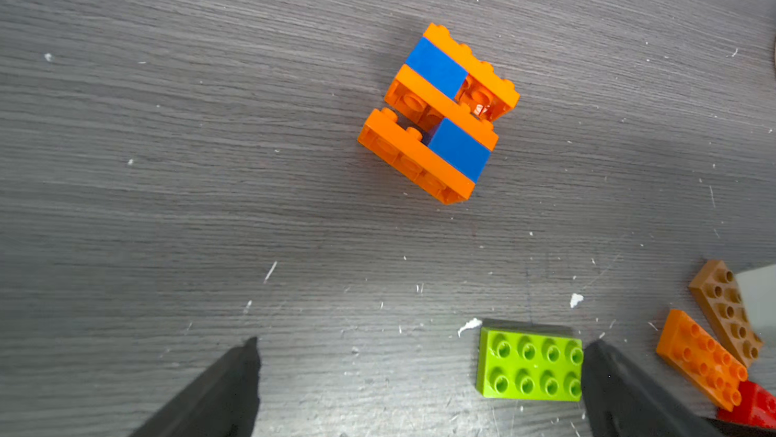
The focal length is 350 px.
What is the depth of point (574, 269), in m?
0.229
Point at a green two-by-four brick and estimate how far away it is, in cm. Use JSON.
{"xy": [529, 367], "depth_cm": 19.8}
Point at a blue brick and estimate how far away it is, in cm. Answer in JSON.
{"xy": [428, 61], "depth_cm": 18.6}
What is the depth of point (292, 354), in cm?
17.1
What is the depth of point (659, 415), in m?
0.068
